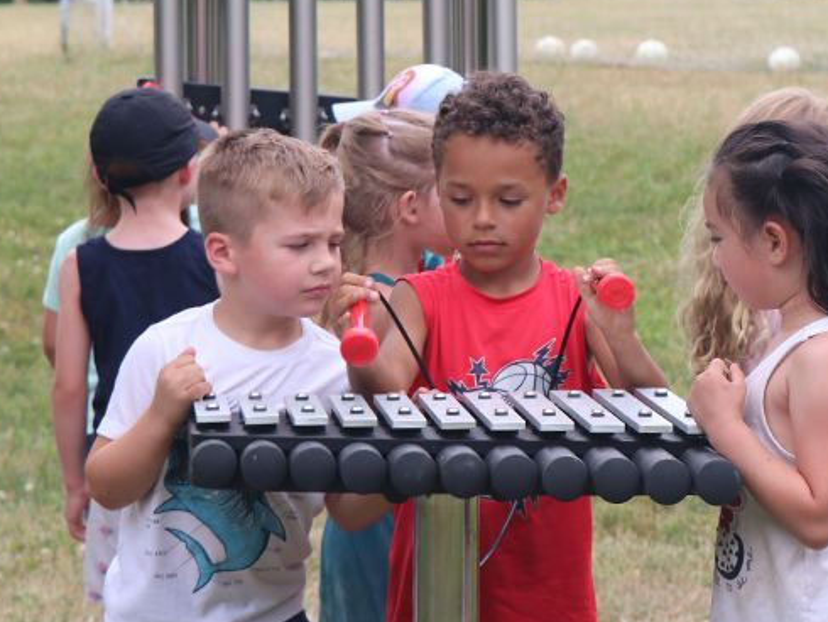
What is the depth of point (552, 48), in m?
19.828
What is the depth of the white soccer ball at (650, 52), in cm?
1915.6
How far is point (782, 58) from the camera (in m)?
17.641
